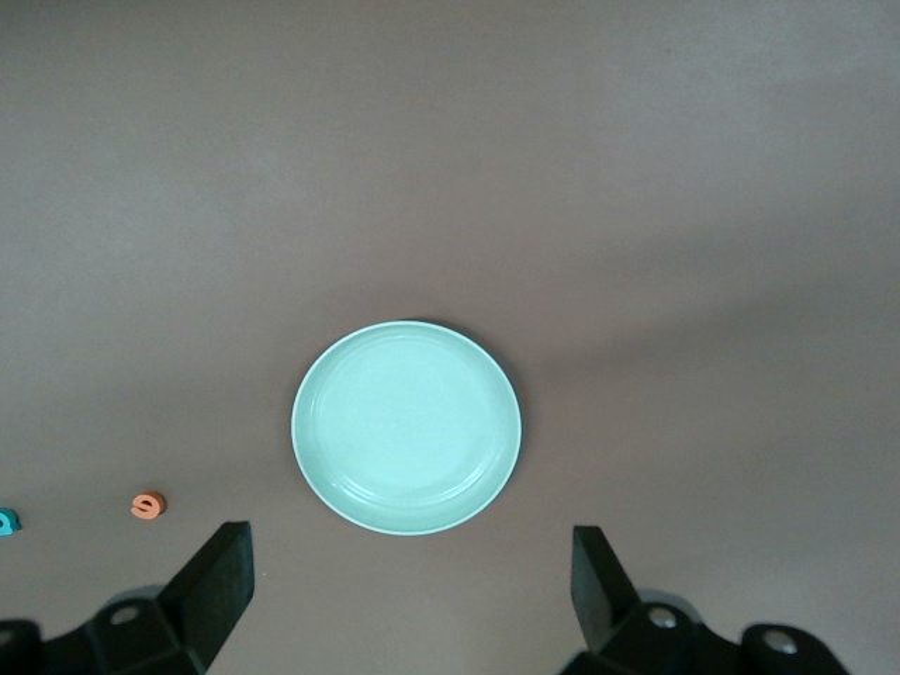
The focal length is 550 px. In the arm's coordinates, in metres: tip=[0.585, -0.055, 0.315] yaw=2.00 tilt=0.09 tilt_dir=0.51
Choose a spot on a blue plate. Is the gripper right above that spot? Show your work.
Blue plate: pixel (408, 421)
Going straight down, the gripper lands at: (434, 337)
Offset right in the picture ≈ -0.025 m
Offset up in the picture ≈ -0.080 m
Picture right, in the arm's axes = (cos(yaw), sin(yaw)) = (cos(2.00), sin(2.00)) = (-0.416, 0.909)
Picture up, in the arm's axes = (-sin(yaw), cos(yaw)) = (-0.909, -0.416)
Move = offset right * picture right + offset up * picture up = -0.025 * (-0.416, 0.909) + (-0.080) * (-0.909, -0.416) = (0.083, 0.011) m
Goal = tip + move = (0.585, -0.055) + (0.083, 0.011) = (0.668, -0.044) m
Distance to move = sqrt(0.083^2 + 0.011^2) = 0.084 m
Lined up (within 0.02 m)? 0.084 >= 0.02, so no
